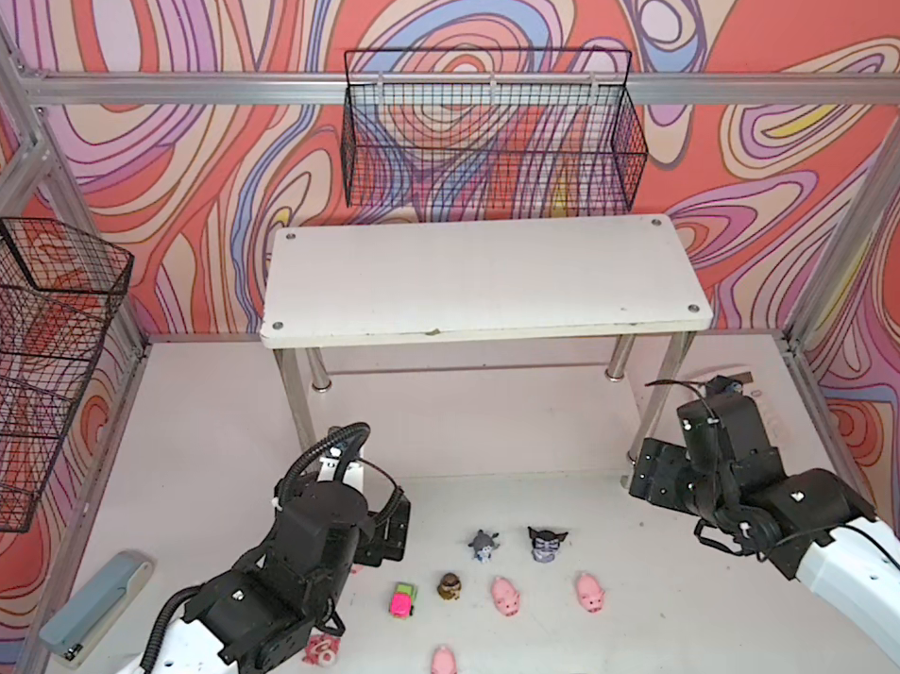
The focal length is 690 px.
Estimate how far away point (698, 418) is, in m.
0.615
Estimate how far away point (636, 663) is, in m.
0.871
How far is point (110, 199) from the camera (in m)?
1.040
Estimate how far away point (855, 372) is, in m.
1.117
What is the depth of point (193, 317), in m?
1.237
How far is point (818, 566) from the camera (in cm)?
52.3
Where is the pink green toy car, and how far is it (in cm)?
(401, 599), 89.8 cm
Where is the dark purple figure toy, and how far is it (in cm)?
(545, 543), 91.8 cm
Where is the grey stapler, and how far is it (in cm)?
(102, 600), 87.0 cm
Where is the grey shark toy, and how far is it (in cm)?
(483, 545), 93.7 cm
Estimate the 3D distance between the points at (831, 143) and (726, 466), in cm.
66.8
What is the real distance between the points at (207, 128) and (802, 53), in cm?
80.9
